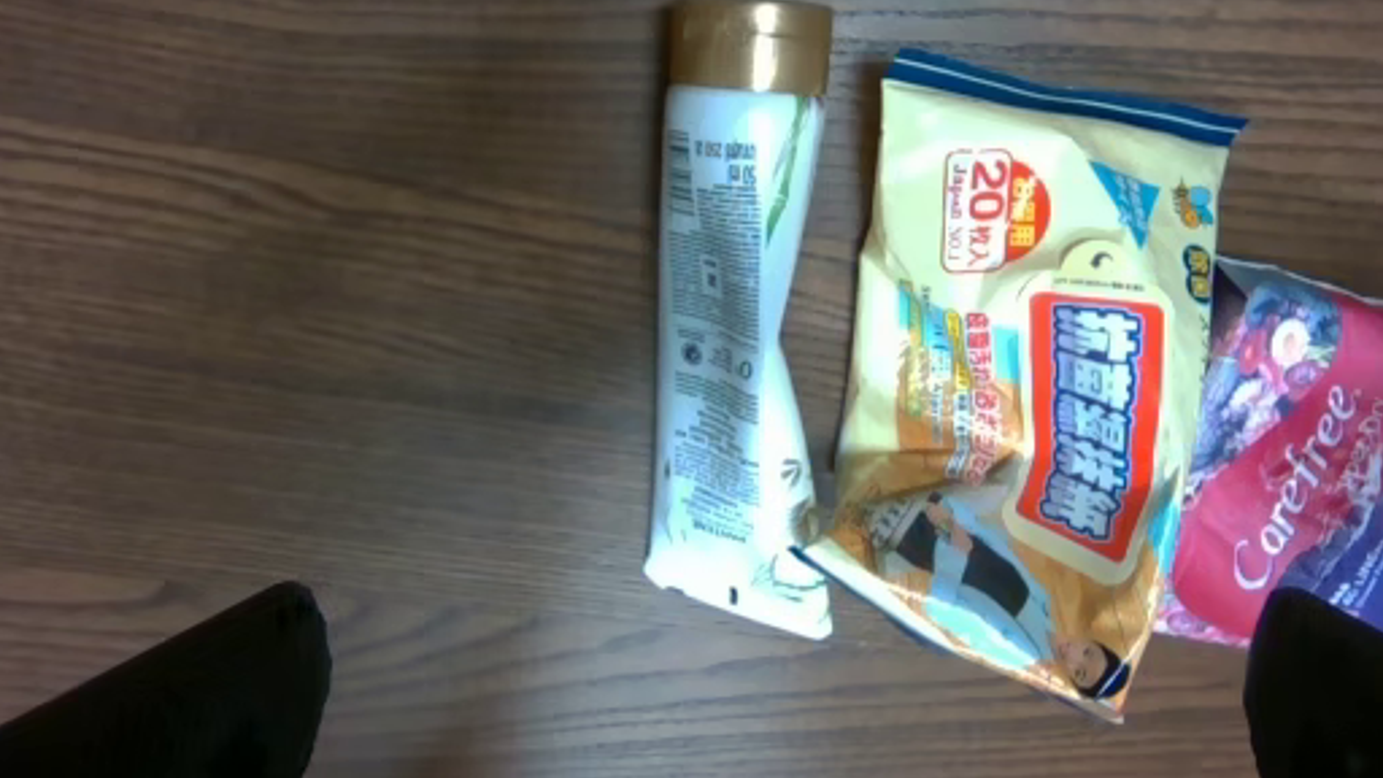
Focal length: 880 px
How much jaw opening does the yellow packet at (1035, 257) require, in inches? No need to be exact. Around 4 in across.
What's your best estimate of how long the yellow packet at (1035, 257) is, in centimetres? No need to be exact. My estimate is 19 cm.
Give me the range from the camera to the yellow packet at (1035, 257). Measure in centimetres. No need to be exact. The yellow packet at (1035, 257) sits about 28 cm away.
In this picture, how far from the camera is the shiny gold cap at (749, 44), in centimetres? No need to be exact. It's about 25 cm away.
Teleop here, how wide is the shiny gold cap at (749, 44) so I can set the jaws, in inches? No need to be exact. Roughly 1 in.
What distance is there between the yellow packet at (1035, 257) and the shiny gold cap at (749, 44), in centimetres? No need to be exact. Close to 11 cm.
